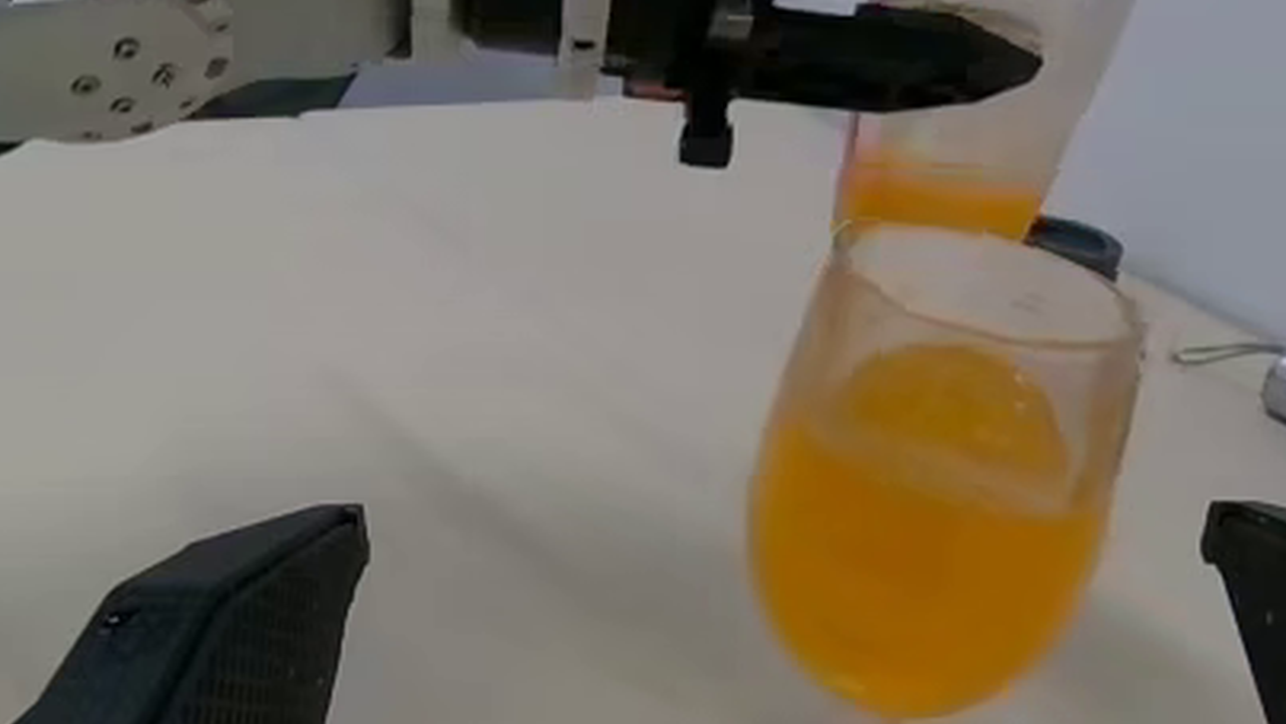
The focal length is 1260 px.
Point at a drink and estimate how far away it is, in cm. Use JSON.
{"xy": [927, 521], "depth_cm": 21.7}
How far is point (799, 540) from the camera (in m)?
0.233
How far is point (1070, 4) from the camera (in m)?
0.289
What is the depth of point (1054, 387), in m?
0.213
